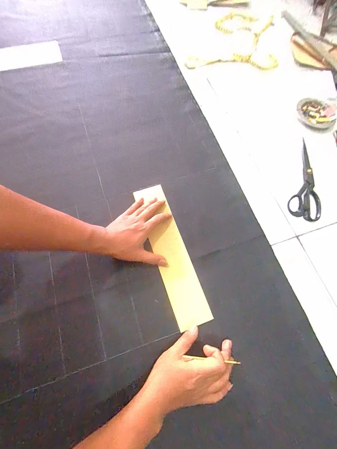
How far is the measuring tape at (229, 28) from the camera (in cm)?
65.0
